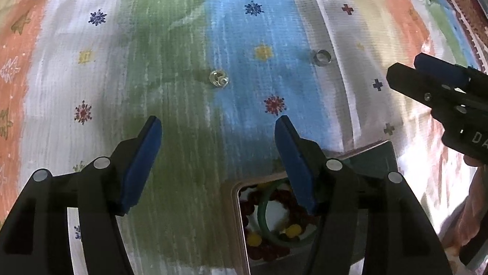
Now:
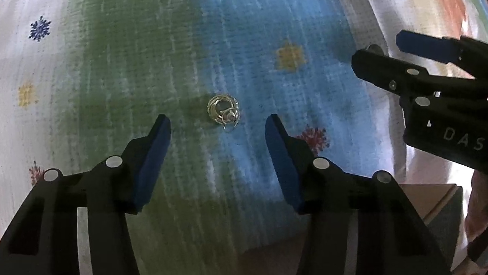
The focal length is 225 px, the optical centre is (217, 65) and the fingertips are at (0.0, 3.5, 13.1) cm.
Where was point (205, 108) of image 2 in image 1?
[208, 76]
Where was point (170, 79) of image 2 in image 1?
[188, 58]
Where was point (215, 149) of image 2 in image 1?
[211, 100]
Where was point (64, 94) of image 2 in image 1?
[116, 59]
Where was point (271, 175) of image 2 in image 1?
[246, 122]
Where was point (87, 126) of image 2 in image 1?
[131, 79]
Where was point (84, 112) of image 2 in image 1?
[130, 71]
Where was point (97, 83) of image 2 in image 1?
[140, 55]
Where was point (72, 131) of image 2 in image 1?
[120, 81]
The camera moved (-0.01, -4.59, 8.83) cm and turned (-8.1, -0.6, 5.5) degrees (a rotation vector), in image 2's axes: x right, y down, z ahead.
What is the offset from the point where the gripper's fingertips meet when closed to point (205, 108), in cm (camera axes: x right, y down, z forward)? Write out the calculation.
In image 1: (208, 76)
Lens distortion: small
Corrected for the turn = (208, 76) rotated by (8.1, 0.6, -5.5) degrees = (210, 45)
Parallax in y = 45 - 108 = -63 px
Pixels from centre = 45 - 65 = -20 px
Depth = (focal length × move down - pixels from centre × move ahead) / parallax = (225 × (-4.59) - (-20) × 8.83) / (-63) = (-1032.75 - (-176.6)) / (-63) = -856.15 / (-63) = 13.6 cm
Right of the camera = (x - centre x) × depth / focal length = (205 - 217) × 13.6 / 225 = -0.7 cm
Down from the camera = (y - centre y) × depth / focal length = (108 - 65) × 13.6 / 225 = 2.6 cm
From the fingertips = (right, down, depth) - fingertips = (-0.7, 2.6, 13.6) - (0.0, 3.5, 13.1) = (-0.7, -0.9, 0.5) cm
Between the fingers? maybe
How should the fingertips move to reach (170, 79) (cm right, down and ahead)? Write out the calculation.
In image 1: (188, 58)
Lens distortion: small
Corrected for the turn = (188, 58) rotated by (8.1, 0.6, -5.5) degrees = (188, 29)
Parallax in y = 29 - 79 = -50 px
Pixels from centre = 29 - 65 = -36 px
Depth = (focal length × move down - pixels from centre × move ahead) / parallax = (225 × (-4.59) - (-36) × 8.83) / (-50) = (-1032.75 - (-317.88)) / (-50) = -714.87 / (-50) = 14.3 cm
Right of the camera = (x - centre x) × depth / focal length = (170 - 217) × 14.3 / 225 = -3.0 cm
Down from the camera = (y - centre y) × depth / focal length = (79 - 65) × 14.3 / 225 = 0.9 cm
From the fingertips = (right, down, depth) - fingertips = (-3.0, 0.9, 14.3) - (0.0, 3.5, 13.1) = (-3.0, -2.6, 1.2) cm
Between the fingers? no
